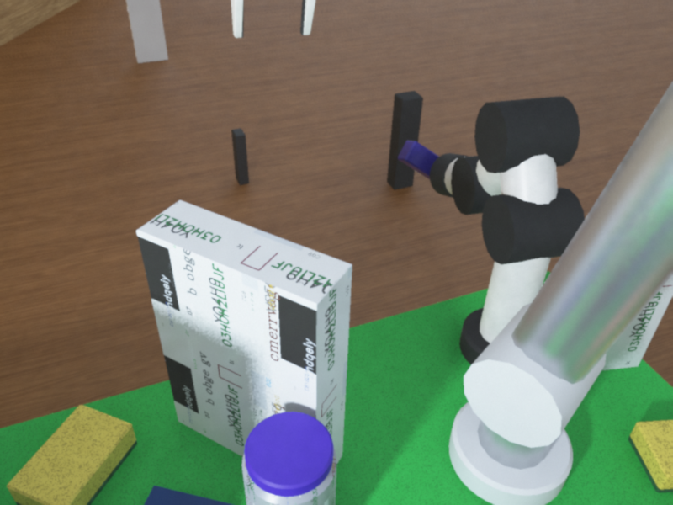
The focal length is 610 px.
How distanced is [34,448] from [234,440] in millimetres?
219

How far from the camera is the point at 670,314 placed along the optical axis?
178.6cm

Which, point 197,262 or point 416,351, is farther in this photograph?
point 416,351

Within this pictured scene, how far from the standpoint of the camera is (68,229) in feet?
6.698

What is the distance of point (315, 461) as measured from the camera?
49.0 cm

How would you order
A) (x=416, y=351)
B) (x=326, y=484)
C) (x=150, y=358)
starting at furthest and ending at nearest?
1. (x=150, y=358)
2. (x=416, y=351)
3. (x=326, y=484)

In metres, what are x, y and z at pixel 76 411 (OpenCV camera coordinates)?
(-0.281, 0.171, 0.658)

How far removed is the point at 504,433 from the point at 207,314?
295 millimetres

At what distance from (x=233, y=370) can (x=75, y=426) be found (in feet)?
0.676

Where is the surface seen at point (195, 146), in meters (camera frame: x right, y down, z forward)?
(-0.579, -0.437, 2.512)

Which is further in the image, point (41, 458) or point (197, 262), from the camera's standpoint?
point (41, 458)

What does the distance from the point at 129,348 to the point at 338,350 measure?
1.239 meters

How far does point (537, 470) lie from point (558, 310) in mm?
218

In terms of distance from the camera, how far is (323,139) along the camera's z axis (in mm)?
2584

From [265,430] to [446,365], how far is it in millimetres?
322

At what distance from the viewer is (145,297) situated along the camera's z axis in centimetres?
178.9

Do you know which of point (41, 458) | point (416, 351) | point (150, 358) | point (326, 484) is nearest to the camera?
point (326, 484)

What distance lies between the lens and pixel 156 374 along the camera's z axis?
1.564m

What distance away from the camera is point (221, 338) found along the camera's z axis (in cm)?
55.1

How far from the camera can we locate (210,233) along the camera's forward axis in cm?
52.4

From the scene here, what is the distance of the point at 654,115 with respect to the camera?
0.389 m

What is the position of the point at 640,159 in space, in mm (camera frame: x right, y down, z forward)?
(197, -60, 395)

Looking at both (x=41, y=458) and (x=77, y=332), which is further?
(x=77, y=332)
